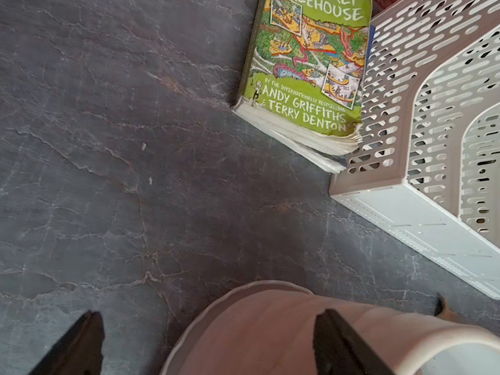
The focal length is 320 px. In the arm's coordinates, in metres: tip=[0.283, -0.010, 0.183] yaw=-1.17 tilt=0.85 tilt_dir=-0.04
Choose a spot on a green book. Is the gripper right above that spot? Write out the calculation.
Green book: at (307, 63)
Spot straight below the gripper: (111, 276)
Error right in the image ≈ 0.177 m
Error up in the image ≈ 0.195 m
Image right, in the arm's axes = (cos(yaw), sin(yaw)) = (cos(-1.17), sin(-1.17)) = (0.390, -0.921)
Image up, in the arm's axes = (-sin(yaw), cos(yaw)) = (0.921, 0.390)
Move = error right * image right + error up * image up = 0.177 * (0.390, -0.921) + 0.195 * (0.921, 0.390) = (0.249, -0.087) m
Goal = tip + move = (0.283, -0.010) + (0.249, -0.087) = (0.532, -0.097) m
Distance to move = sqrt(0.249^2 + (-0.087)^2) = 0.264 m
Lined up (within 0.02 m)? 0.264 >= 0.02, so no
